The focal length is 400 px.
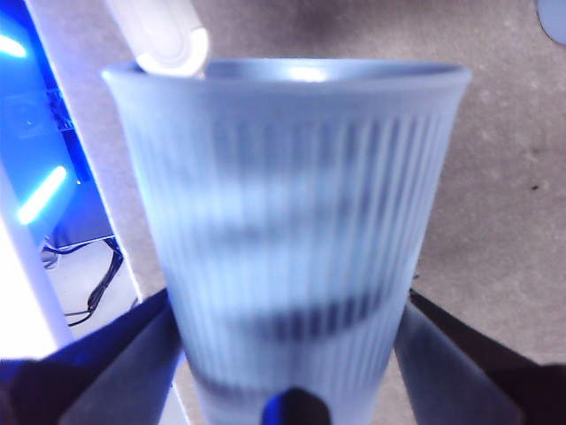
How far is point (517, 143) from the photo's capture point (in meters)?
0.249

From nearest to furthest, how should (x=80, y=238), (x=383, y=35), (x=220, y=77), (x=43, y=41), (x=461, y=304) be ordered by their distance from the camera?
(x=220, y=77) → (x=43, y=41) → (x=383, y=35) → (x=461, y=304) → (x=80, y=238)

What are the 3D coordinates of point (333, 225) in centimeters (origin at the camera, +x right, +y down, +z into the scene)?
(0.8, 0.2, 6.9)

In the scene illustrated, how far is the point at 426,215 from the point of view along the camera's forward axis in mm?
84

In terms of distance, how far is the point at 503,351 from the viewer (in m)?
0.087

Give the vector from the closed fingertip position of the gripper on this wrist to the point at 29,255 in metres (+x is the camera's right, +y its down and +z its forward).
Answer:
(-0.124, -0.005, 0.058)

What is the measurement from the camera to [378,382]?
0.358ft

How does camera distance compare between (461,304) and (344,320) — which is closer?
(344,320)

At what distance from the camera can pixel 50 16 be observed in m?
0.176

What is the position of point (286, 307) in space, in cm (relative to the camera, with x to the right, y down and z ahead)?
(-0.1, 1.9, 7.7)

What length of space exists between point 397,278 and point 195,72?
65mm

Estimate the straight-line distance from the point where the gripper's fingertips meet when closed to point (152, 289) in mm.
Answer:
119

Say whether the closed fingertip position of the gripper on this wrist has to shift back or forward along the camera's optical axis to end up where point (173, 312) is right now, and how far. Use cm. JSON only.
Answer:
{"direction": "back", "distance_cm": 3.0}

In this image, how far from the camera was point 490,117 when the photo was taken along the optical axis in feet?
0.785

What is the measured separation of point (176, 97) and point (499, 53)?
22.8cm

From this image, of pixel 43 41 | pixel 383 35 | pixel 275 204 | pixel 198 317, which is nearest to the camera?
pixel 275 204

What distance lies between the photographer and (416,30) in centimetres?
21.4

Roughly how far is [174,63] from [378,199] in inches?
2.20

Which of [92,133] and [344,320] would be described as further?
[92,133]

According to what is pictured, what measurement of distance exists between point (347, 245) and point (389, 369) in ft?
0.796

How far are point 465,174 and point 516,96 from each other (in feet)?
0.176

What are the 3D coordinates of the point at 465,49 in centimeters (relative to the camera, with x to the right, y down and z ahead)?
(9.8, -9.0, 22.3)

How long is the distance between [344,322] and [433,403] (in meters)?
0.036

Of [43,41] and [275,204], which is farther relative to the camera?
[43,41]

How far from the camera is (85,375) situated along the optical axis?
72 mm

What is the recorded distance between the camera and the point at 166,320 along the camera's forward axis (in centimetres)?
10.4

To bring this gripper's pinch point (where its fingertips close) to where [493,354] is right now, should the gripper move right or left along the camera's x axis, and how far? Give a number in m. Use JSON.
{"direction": "right", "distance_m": 0.043}
